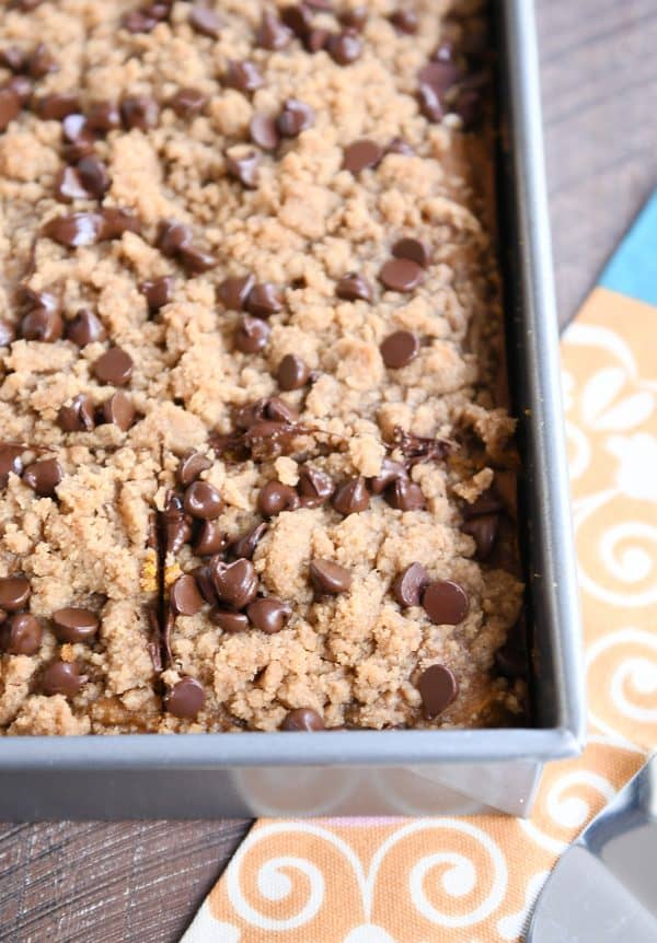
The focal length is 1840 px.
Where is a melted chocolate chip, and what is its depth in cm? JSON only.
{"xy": [437, 689], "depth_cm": 37.0}
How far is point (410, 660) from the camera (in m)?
0.375
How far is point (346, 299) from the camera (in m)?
0.415
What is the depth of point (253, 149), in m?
0.436
